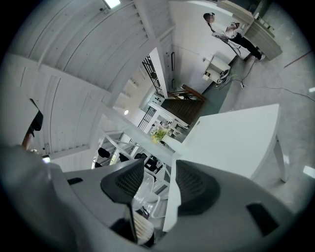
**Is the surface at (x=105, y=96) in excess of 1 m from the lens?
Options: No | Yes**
Yes

